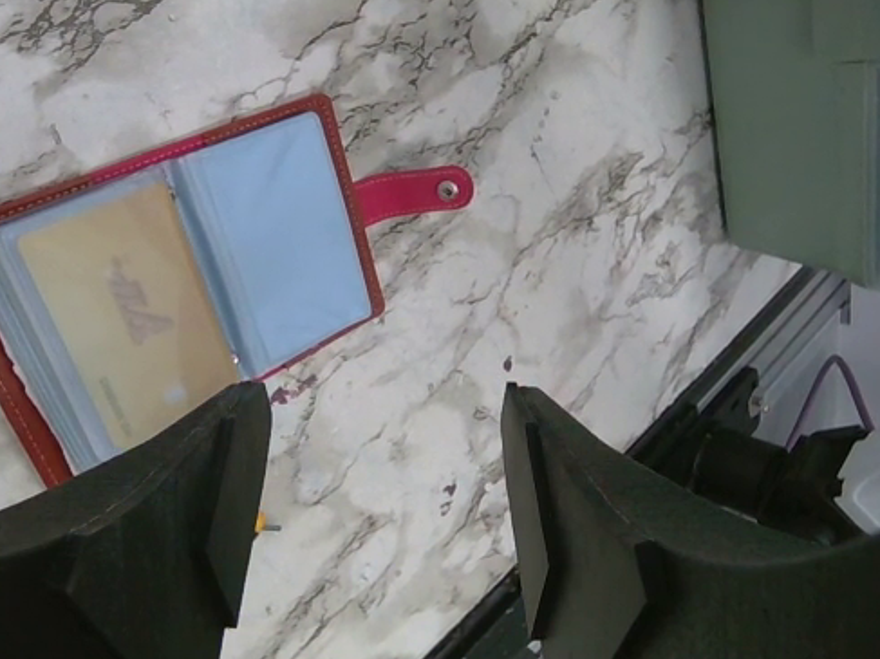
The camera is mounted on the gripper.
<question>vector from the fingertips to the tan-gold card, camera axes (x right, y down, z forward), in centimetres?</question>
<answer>(-9.9, -3.5, 9.4)</answer>
